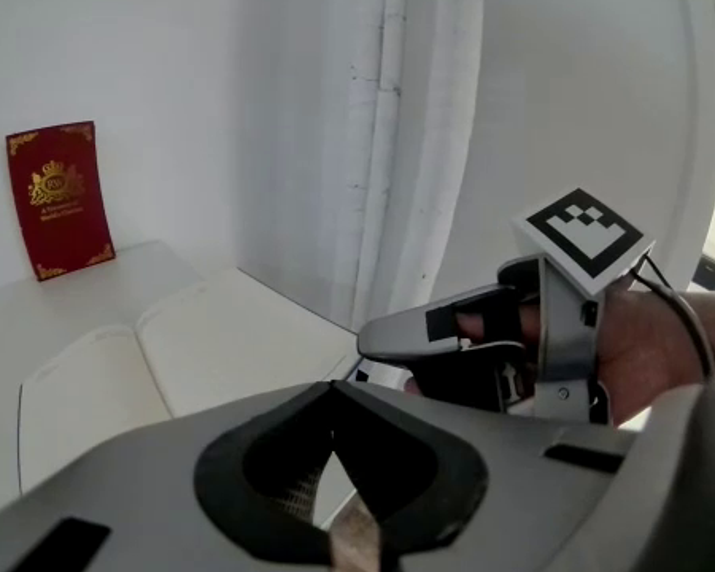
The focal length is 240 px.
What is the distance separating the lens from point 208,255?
0.54 meters

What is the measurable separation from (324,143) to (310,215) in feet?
0.81

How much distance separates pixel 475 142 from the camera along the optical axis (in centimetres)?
51.0

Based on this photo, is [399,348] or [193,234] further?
[193,234]

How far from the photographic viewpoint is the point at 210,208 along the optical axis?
500mm

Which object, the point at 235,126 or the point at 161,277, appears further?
the point at 235,126

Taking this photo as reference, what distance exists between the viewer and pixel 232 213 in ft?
1.82

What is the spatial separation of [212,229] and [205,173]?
141mm

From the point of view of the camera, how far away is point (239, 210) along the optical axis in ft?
1.86

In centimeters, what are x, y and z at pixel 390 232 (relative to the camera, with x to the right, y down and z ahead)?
(7.2, -11.5, 51.6)

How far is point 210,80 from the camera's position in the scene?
1.177 feet

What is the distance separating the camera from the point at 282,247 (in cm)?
74.4

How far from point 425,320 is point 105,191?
0.57 m

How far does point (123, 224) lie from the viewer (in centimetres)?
34.4

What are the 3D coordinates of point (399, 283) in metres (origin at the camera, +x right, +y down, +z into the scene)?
(0.090, -0.005, 0.518)

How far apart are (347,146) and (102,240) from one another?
52.9 cm

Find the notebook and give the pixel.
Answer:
(231, 339)

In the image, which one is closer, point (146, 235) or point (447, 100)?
point (447, 100)
